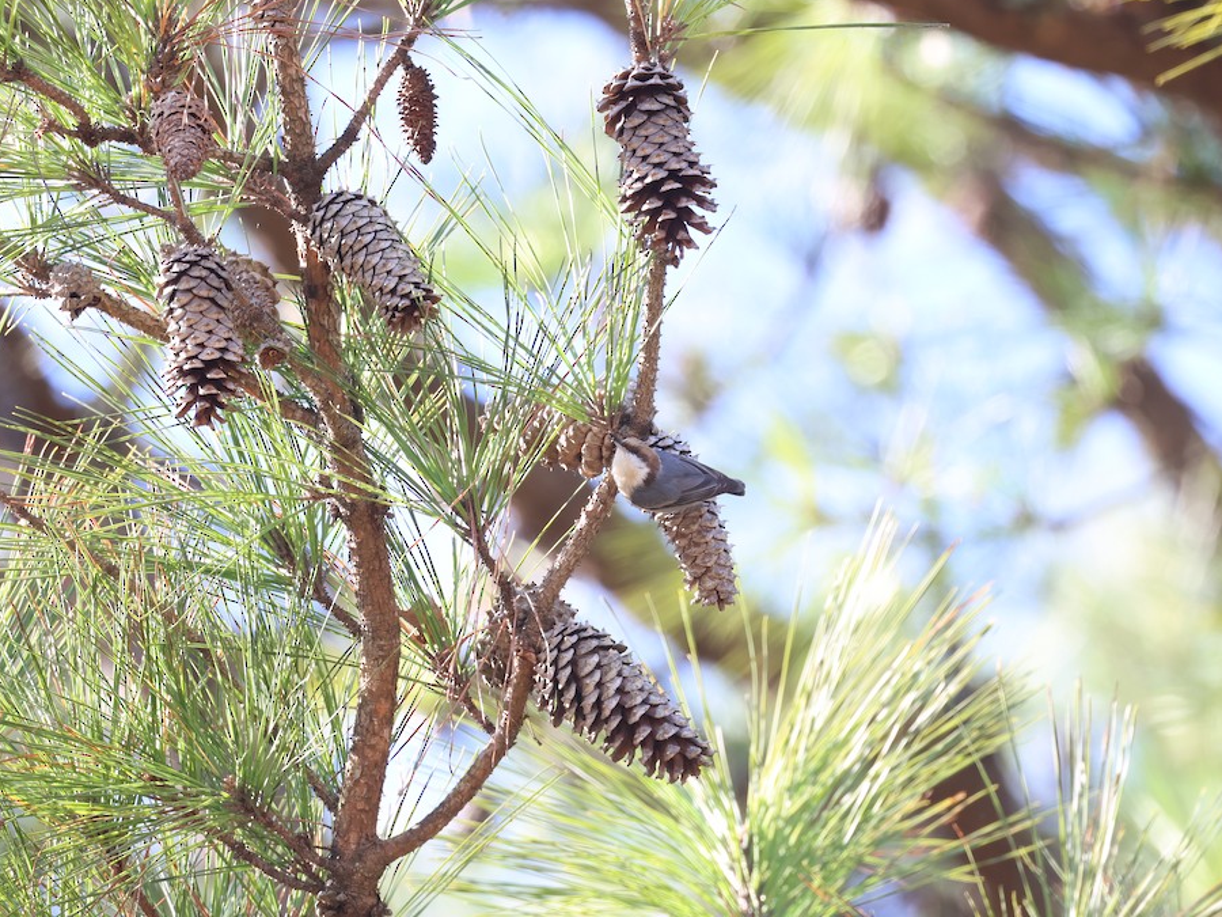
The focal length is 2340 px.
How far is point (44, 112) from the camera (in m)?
1.279
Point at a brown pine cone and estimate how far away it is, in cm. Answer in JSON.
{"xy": [592, 686], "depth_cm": 120.0}
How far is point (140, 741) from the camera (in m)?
1.272
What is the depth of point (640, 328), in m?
1.255
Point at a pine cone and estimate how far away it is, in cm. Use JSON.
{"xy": [657, 158], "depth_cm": 121.1}
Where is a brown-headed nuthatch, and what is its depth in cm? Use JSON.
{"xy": [665, 477], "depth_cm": 119.4}
